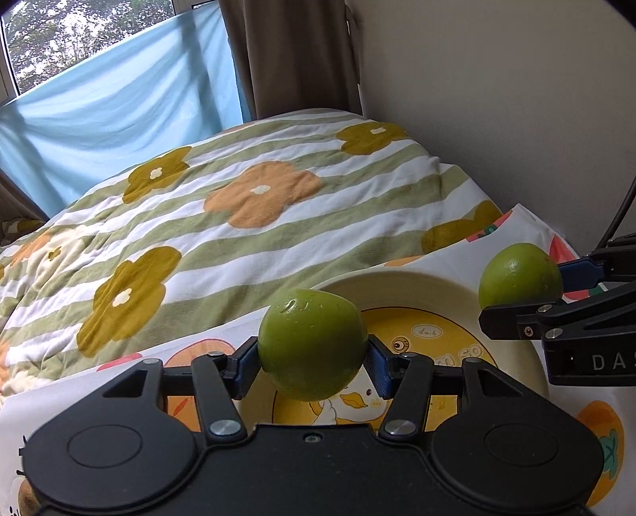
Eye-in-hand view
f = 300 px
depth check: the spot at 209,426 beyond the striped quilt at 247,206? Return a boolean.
False
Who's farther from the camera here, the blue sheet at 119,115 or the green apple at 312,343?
blue sheet
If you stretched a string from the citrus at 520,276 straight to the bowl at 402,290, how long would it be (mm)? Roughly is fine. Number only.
100
